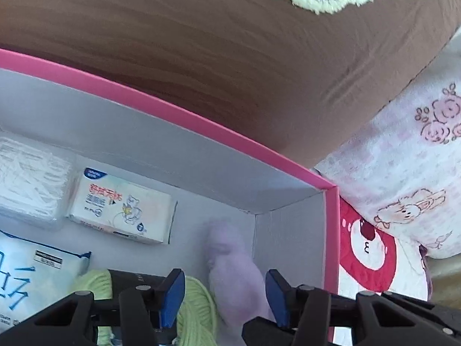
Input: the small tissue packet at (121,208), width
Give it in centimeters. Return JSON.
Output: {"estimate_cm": 4.3}
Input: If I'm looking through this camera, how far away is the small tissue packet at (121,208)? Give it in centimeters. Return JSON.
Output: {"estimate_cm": 20.6}
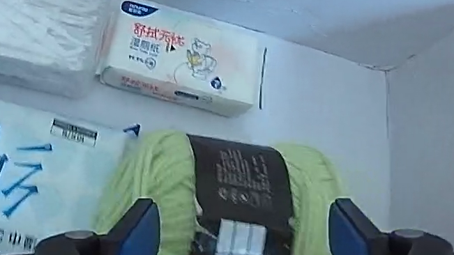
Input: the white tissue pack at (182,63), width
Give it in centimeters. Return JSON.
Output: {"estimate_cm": 4.9}
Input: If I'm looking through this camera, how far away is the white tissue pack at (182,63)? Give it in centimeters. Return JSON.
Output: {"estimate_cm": 26.5}
